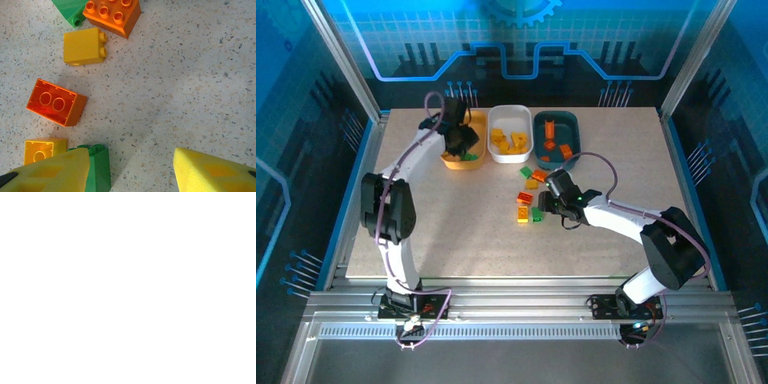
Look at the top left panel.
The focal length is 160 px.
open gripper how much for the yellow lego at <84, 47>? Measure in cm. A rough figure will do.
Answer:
about 4cm
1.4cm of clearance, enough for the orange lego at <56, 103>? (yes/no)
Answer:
no
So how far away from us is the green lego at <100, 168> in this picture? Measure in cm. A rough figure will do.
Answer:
about 13cm
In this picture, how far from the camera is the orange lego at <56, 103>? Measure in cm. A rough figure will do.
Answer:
about 15cm
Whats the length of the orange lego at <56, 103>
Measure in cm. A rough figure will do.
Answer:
about 5cm
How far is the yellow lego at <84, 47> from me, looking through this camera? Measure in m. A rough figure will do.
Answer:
about 0.15m
